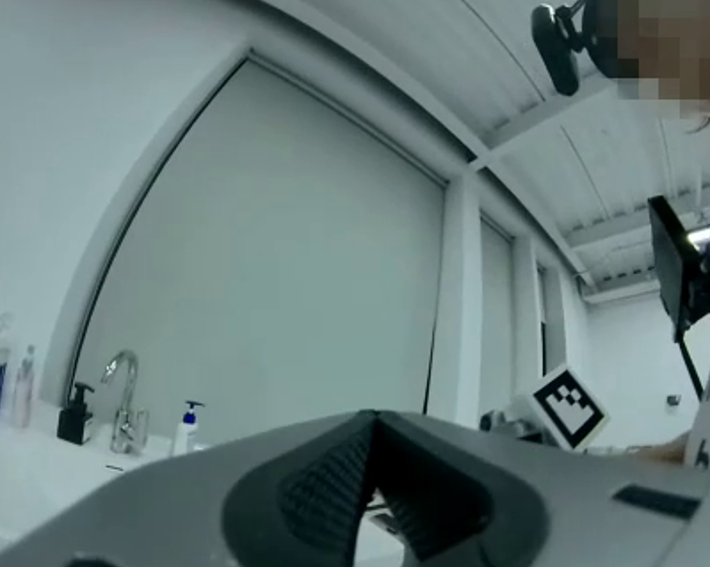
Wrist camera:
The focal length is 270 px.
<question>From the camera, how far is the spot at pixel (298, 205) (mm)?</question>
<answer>1189</answer>
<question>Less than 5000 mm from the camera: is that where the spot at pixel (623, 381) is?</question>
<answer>yes</answer>
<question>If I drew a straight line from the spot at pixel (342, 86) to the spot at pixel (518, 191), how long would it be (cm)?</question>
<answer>153</answer>
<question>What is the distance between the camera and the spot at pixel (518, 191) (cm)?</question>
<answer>186</answer>
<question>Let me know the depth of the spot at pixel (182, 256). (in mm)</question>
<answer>890</answer>
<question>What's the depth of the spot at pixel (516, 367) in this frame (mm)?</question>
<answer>1889</answer>
